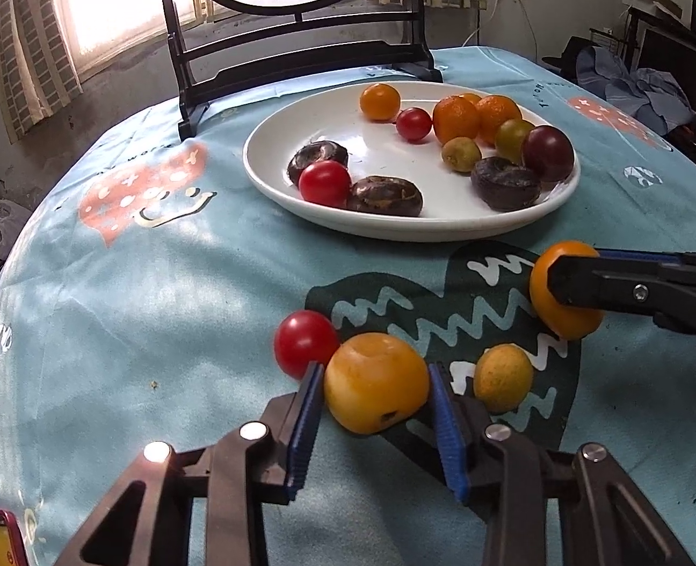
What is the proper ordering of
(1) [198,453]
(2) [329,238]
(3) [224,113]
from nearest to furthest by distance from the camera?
1. (1) [198,453]
2. (2) [329,238]
3. (3) [224,113]

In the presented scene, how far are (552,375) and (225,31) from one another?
3.729 ft

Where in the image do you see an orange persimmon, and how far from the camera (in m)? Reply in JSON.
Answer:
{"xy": [376, 381], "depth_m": 0.106}

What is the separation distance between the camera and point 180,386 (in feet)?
0.468

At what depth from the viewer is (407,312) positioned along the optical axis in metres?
0.159

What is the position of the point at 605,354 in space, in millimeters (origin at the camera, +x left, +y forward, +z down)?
(-130, 127, 37)

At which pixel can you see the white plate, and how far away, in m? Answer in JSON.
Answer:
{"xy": [375, 218], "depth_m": 0.151}

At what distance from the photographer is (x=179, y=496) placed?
0.202 ft

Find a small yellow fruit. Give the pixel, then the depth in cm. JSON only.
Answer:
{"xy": [502, 379], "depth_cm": 11.2}

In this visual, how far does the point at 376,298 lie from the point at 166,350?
116 mm

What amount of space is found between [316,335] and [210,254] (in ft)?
0.340

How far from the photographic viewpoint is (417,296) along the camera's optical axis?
0.532 feet

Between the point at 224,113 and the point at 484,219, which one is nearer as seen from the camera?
the point at 484,219

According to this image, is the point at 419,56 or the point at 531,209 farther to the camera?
the point at 419,56

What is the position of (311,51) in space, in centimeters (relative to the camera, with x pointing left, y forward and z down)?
(5.8, 38.3, -32.6)

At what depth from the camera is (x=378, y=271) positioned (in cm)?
16.8

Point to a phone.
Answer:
(3,561)

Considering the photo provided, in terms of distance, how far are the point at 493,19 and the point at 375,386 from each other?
1.322 meters

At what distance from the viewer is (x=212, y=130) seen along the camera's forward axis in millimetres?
334

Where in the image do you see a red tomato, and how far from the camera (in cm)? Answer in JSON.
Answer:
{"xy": [305, 341], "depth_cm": 13.1}

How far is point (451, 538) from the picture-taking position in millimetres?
90

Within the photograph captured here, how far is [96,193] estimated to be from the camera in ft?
0.883
